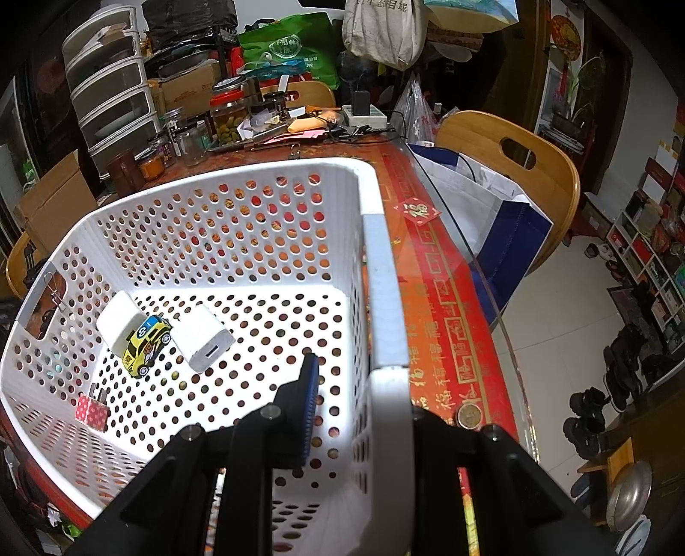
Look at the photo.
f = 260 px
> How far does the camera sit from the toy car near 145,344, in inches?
~6.7 inches.
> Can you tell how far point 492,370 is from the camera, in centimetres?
~19.3 centimetres.
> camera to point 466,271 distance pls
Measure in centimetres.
~26.1 centimetres.
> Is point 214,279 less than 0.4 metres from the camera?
Yep.
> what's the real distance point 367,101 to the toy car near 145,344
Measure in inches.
~25.9 inches.
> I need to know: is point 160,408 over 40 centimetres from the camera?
Nope.
